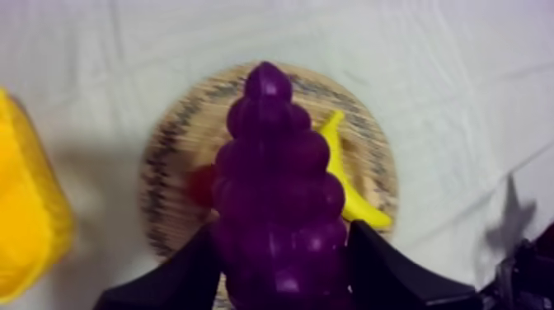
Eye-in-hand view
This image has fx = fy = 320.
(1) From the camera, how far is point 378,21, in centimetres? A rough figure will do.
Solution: 43 cm
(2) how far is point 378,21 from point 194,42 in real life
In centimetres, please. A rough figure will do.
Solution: 27 cm
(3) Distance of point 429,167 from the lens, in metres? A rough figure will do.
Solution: 0.43 m
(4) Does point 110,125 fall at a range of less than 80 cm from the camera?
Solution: yes
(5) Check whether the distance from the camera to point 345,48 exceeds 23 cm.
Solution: yes
